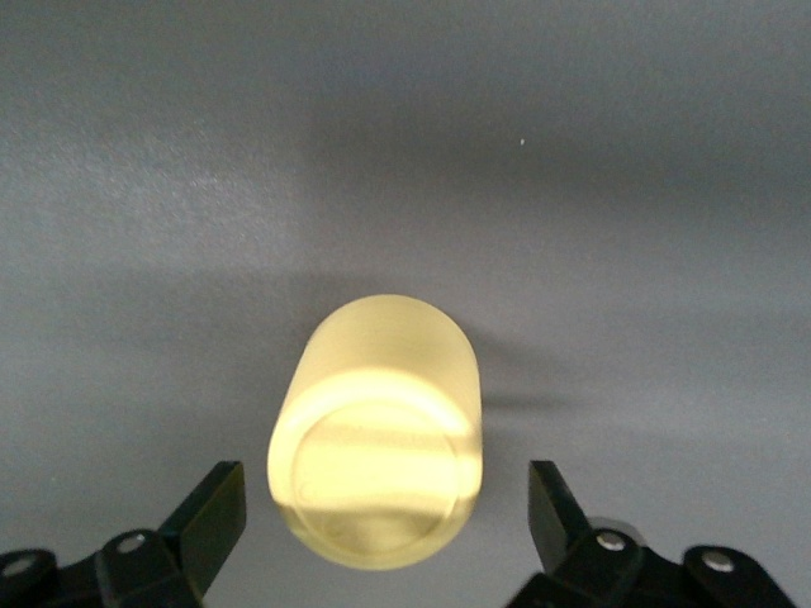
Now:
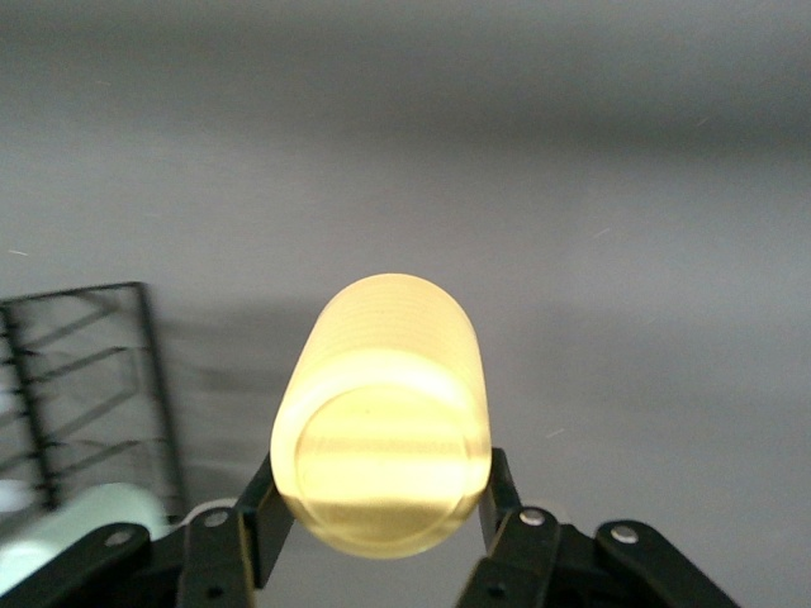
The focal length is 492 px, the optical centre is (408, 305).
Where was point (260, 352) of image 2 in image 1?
out of view
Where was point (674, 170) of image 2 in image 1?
[473, 234]
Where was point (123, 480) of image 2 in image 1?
out of view
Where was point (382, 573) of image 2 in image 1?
out of view
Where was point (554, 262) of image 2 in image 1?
[258, 390]
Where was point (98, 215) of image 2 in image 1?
out of view
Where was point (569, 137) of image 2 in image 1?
[279, 161]
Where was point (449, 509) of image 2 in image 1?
moved
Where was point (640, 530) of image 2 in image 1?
on the gripper
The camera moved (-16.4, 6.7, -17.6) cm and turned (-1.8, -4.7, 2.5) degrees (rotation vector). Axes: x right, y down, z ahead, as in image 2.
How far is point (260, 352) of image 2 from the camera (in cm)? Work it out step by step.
In image 1: out of view, so can't triangulate
Depth by eye ≈ 42.7 cm
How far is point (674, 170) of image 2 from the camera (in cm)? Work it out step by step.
In image 1: (473, 234)
Lens distortion: small
Corrected for the turn = (473, 234) rotated by (1.8, 4.7, -2.5) degrees = (511, 213)
Disparity in x = 511 - 674 = -163 px
Pixels from centre = 511 - 408 = 103 px
Depth = (focal length × move right - pixels from centre × move ahead) / disparity = (492 × (-16.4) - 103 × (-17.6)) / (-163) = (-8068.8 - (-1812.8)) / (-163) = -6256 / (-163) = 38.4 cm
